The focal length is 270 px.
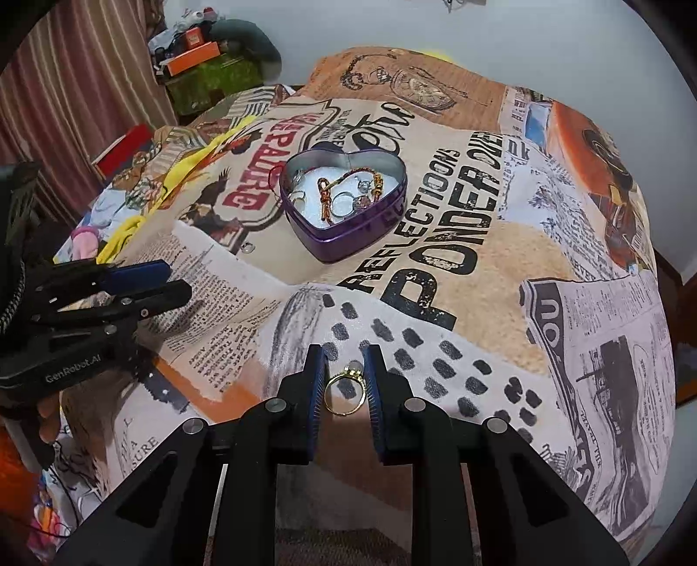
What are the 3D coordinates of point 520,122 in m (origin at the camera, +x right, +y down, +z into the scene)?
(0.387, -0.355, 0.396)

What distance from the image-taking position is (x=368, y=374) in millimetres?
102

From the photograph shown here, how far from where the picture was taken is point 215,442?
6.4cm

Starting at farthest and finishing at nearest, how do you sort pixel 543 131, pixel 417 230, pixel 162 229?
1. pixel 543 131
2. pixel 162 229
3. pixel 417 230

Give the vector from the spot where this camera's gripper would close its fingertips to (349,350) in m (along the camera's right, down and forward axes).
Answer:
(0.004, -0.007, -0.003)

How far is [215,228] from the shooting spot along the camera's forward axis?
0.684ft

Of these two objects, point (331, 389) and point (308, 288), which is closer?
point (331, 389)

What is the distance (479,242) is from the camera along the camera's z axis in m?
0.153

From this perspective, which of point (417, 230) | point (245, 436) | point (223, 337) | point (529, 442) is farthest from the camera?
point (417, 230)

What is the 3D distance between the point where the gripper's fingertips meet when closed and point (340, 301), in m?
0.031

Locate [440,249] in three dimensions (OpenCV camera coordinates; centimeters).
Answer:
(6.1, -2.4, 15.6)

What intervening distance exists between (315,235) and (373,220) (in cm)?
4.2

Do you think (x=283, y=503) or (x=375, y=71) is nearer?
(x=283, y=503)

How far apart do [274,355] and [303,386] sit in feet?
0.138

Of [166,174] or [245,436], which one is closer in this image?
[245,436]

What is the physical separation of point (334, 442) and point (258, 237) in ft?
0.538

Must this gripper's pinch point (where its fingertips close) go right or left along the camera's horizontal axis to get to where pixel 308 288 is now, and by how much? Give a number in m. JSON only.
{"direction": "left", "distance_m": 0.020}

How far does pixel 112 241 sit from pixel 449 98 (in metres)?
0.765

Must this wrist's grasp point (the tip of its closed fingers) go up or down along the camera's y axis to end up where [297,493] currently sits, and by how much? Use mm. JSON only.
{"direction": "down", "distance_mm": 46}

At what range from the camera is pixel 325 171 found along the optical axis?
0.702 ft

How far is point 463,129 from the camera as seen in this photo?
31.1 cm

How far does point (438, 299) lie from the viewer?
0.433ft

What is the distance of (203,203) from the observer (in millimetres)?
224

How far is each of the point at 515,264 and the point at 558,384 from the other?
0.078m

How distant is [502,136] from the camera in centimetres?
26.9

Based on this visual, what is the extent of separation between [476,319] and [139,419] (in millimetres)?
181

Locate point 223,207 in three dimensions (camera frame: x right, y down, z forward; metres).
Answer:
(-0.105, -0.073, 0.220)
